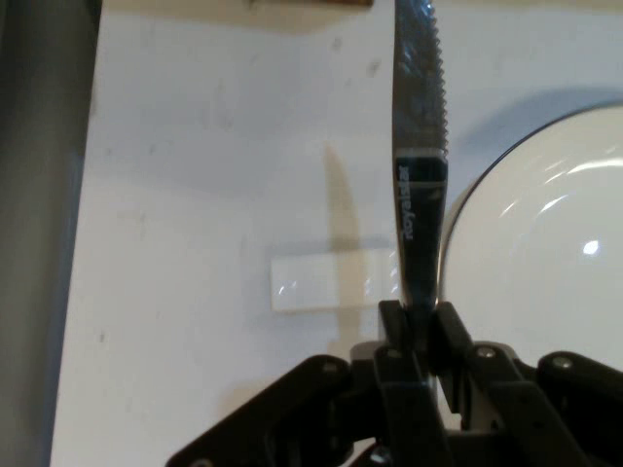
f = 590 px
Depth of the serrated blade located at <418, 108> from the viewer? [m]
0.162 meters
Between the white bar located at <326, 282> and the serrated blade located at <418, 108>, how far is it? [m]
0.188 meters
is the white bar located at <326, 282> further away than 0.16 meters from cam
yes
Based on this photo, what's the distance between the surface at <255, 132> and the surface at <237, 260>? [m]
0.080 meters
